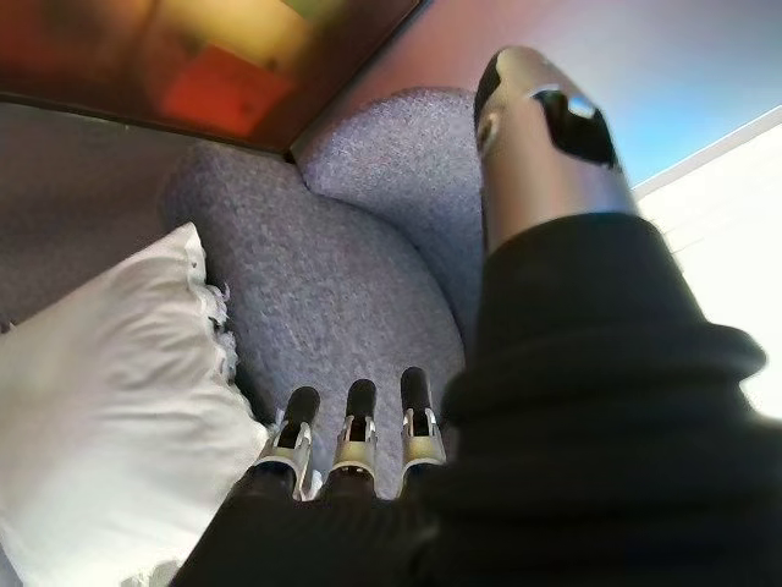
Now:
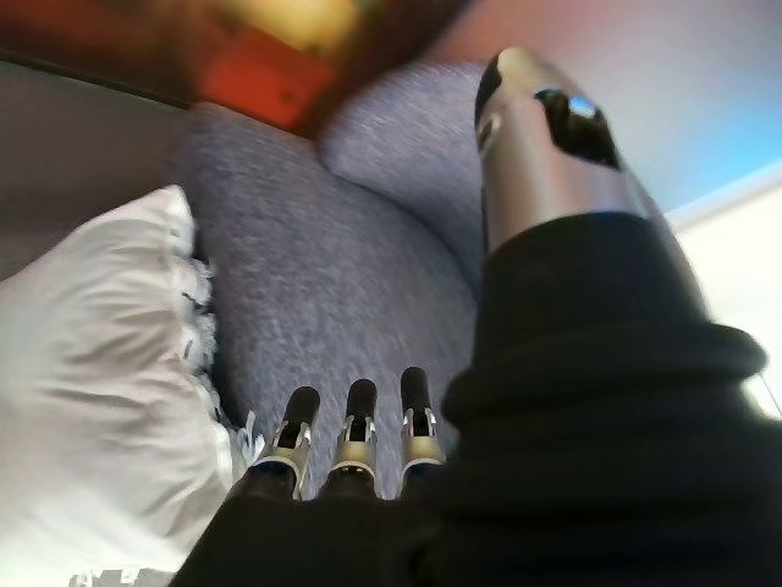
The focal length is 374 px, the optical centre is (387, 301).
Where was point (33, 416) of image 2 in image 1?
[105, 438]
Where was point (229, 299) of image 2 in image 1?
[248, 317]
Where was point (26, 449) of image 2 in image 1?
[100, 467]
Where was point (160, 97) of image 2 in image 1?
[122, 118]
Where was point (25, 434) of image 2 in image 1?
[97, 455]
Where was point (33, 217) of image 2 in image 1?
[26, 253]
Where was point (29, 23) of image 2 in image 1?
out of view
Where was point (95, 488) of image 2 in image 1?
[171, 489]
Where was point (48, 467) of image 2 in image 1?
[124, 479]
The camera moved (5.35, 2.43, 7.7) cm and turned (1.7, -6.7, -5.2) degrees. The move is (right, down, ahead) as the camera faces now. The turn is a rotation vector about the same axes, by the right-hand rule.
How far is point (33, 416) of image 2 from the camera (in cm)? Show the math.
Match in image 1: (105, 438)
Lens distortion: small
With the camera's turn undone = (105, 438) rotated by (-1.7, 6.7, 5.2) degrees = (155, 417)
Parallax in x = 155 - 33 = 122 px
Pixels from centre = 155 - 387 = -232 px
Depth = (focal length * move right - pixels from centre * move ahead) / parallax = (374 * 5.35 - (-232) * 7.7) / 122 = (2000.9 - (-1786.4)) / 122 = 3787.3 / 122 = 31.0 cm
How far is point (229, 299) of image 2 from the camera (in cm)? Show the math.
Match in image 1: (248, 317)
Lens distortion: small
With the camera's turn undone = (248, 317) rotated by (-1.7, 6.7, 5.2) degrees = (294, 317)
Parallax in x = 294 - 229 = 65 px
Pixels from centre = 294 - 387 = -93 px
Depth = (focal length * move right - pixels from centre * move ahead) / parallax = (374 * 5.35 - (-93) * 7.7) / 65 = (2000.9 - (-716.1)) / 65 = 2717 / 65 = 41.8 cm
